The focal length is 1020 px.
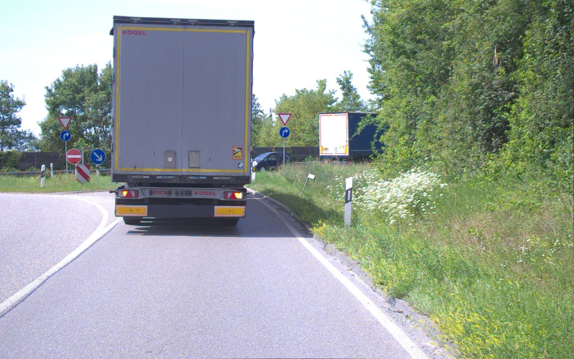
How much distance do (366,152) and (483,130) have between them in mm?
45652

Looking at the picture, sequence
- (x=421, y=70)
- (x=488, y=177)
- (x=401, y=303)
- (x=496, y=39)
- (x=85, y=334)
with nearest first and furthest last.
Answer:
(x=85, y=334)
(x=401, y=303)
(x=488, y=177)
(x=496, y=39)
(x=421, y=70)

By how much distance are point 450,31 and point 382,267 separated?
1760 centimetres

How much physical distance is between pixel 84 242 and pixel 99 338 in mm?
8958

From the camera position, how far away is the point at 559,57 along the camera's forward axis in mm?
18636

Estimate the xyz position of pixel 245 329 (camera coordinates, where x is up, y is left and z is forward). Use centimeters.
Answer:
(-135, 35, 906)

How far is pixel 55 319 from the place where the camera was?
9.48m

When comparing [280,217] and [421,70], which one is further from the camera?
[421,70]

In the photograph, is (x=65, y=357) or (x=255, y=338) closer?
(x=65, y=357)

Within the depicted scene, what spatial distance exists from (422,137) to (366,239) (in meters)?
18.0

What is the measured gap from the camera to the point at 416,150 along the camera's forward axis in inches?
1326

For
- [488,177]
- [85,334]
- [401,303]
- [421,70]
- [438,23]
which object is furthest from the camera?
[421,70]

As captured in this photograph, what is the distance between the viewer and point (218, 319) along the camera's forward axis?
31.9 feet

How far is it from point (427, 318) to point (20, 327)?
3.63 m

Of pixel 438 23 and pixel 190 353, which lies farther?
pixel 438 23

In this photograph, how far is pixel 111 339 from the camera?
27.8 ft

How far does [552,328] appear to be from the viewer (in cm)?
723

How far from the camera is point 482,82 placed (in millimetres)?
22594

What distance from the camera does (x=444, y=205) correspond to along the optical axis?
2116cm

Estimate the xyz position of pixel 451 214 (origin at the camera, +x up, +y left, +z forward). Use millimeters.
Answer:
(-775, -3349, 20600)

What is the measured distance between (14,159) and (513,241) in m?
55.6

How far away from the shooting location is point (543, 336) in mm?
7017

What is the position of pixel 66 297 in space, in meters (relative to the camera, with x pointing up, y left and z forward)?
(-1.30, 2.35, 11.02)
